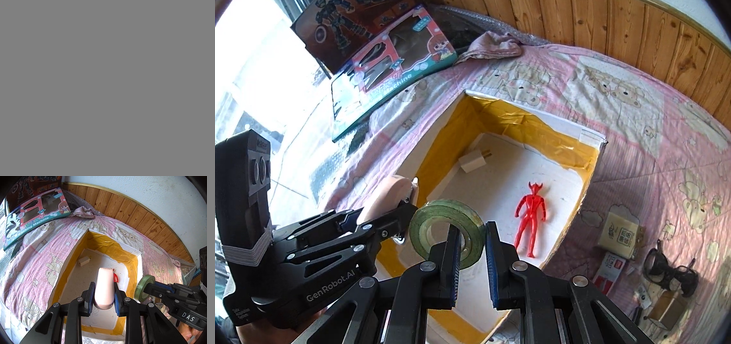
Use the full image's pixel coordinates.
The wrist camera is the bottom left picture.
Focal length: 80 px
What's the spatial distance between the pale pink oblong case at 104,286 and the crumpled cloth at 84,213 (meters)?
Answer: 0.489
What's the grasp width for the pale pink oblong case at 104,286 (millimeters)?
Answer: 25
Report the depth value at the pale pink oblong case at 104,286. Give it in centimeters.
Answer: 10.1
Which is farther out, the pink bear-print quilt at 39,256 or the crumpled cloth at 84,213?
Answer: crumpled cloth
